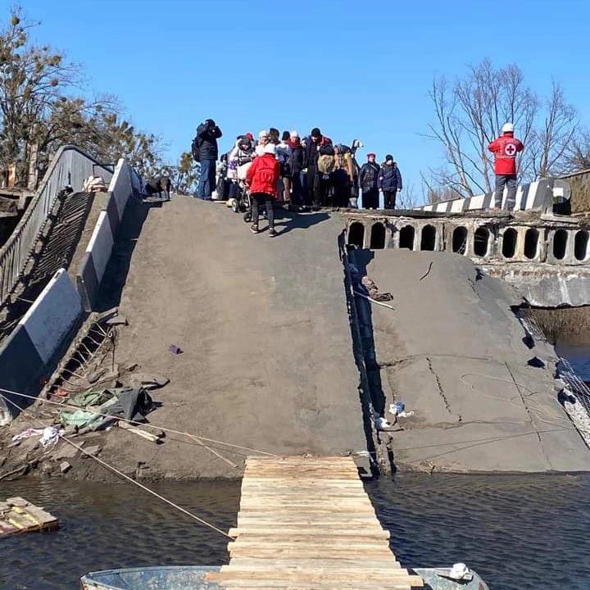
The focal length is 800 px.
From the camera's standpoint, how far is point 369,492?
9922 millimetres

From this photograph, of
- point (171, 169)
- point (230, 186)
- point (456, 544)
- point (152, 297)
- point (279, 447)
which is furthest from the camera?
point (171, 169)

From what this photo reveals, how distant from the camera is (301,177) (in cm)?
1812

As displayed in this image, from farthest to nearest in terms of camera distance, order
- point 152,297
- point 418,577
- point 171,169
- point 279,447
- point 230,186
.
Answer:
point 171,169 → point 230,186 → point 152,297 → point 279,447 → point 418,577

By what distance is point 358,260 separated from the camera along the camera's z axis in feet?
50.3

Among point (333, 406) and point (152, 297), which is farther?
point (152, 297)

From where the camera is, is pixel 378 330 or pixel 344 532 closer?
pixel 344 532

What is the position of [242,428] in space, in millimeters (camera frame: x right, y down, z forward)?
(-706, 1808, 10828)

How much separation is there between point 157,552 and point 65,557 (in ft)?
2.90

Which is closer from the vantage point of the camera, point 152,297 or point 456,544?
point 456,544

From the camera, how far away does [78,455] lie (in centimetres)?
1035

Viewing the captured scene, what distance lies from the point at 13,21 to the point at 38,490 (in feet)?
109

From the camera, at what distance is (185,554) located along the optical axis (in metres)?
7.90

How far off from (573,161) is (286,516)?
47511 mm

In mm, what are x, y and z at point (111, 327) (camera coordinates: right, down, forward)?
(-2930, 515, 12703)

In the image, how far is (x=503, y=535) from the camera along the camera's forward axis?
8.70m

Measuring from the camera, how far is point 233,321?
41.9ft

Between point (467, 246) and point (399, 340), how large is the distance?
5005 mm

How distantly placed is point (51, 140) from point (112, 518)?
33.7m

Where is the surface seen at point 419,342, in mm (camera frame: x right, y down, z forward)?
(2090, 793, 13430)

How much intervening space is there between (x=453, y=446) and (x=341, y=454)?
1.90m

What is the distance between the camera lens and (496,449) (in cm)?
1136

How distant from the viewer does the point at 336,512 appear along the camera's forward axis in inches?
291
